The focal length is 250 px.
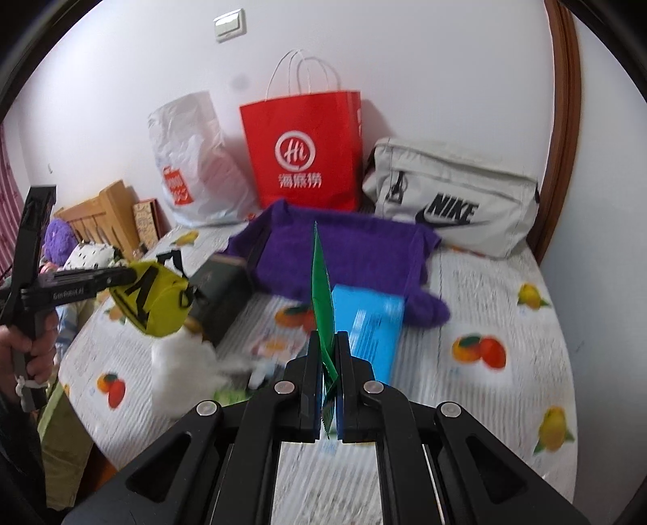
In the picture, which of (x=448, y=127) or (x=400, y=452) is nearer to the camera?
(x=400, y=452)

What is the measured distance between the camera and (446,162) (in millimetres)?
382

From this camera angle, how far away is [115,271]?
0.188 meters

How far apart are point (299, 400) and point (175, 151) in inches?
21.90

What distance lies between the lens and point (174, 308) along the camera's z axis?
20.3 centimetres

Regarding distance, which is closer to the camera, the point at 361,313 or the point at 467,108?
the point at 361,313

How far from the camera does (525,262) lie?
0.394 meters

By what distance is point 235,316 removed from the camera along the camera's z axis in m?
0.345

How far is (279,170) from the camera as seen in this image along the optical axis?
0.491m

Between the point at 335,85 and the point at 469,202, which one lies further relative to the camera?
the point at 335,85

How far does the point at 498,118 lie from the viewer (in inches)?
14.99

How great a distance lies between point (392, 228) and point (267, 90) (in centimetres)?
44.9

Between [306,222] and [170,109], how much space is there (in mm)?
391

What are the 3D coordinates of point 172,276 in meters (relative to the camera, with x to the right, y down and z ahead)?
(-0.163, 0.001, 0.224)

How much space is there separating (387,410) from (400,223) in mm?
422

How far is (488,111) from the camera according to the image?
0.380 m

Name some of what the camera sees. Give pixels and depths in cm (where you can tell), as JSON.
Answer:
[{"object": "pouch", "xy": [156, 299], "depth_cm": 19.2}, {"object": "flat green packet", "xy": [322, 291]}]

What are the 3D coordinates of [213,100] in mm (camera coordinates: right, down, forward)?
(-312, -473, 498)
